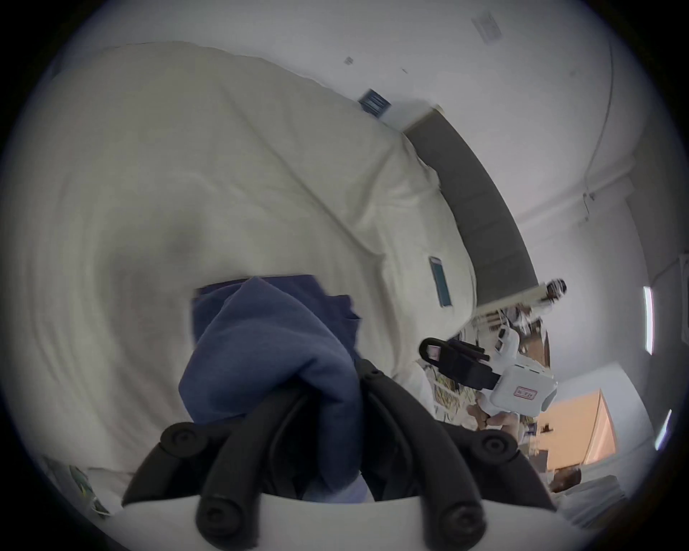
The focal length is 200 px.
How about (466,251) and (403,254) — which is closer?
(403,254)

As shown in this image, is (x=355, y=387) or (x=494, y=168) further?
(x=494, y=168)

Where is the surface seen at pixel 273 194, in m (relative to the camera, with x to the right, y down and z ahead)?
(-0.115, -0.132, 0.298)

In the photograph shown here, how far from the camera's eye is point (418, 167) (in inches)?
34.21

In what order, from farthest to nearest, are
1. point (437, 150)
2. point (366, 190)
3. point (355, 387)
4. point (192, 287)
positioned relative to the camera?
point (437, 150)
point (366, 190)
point (192, 287)
point (355, 387)

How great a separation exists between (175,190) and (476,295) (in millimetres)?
1026

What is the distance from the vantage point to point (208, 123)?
24.4 cm

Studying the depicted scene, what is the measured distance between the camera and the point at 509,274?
2.260 ft

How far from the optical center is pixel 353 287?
34.9 cm

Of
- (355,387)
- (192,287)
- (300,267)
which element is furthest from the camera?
(300,267)

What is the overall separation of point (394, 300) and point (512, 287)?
668 millimetres

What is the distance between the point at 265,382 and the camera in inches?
3.10

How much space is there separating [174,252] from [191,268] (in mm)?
30

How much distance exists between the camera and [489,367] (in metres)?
0.204

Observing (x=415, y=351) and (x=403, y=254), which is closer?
(x=415, y=351)

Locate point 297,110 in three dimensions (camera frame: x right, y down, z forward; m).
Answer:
(-0.133, -0.461, 0.434)

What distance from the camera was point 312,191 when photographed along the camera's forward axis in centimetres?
35.5

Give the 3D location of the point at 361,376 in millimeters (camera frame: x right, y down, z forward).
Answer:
(8, 47, 89)

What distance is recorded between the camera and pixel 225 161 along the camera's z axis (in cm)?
25.3

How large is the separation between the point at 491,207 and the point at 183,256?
1.050m

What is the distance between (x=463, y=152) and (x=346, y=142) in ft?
2.315

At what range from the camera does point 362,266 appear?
38.0 centimetres

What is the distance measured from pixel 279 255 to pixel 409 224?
439 millimetres
